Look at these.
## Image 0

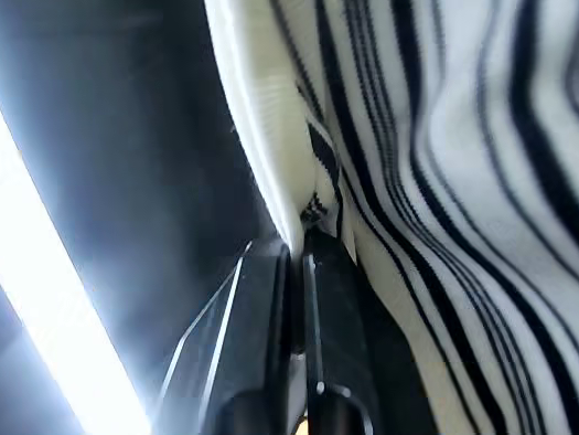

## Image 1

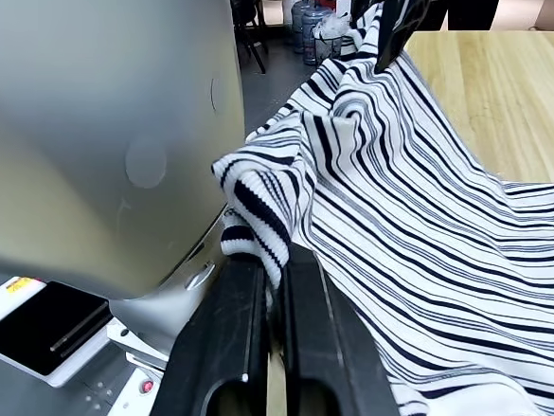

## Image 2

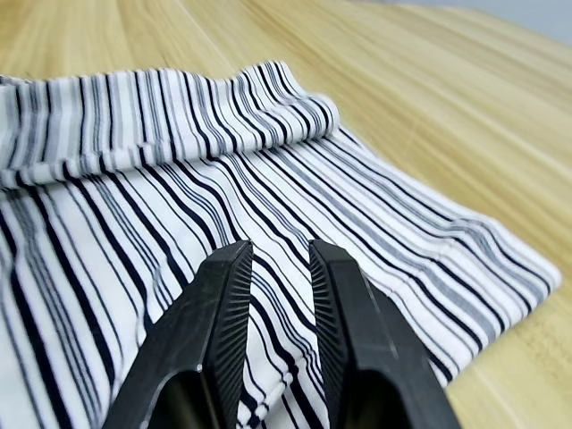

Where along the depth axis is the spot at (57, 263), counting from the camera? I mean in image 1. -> Approx. 10.4 cm.
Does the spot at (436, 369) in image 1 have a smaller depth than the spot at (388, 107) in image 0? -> No.
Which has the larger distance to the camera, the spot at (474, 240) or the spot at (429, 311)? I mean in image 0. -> The spot at (429, 311).
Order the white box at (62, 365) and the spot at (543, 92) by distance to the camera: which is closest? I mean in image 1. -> The spot at (543, 92).
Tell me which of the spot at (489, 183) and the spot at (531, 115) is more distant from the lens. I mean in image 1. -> The spot at (531, 115).
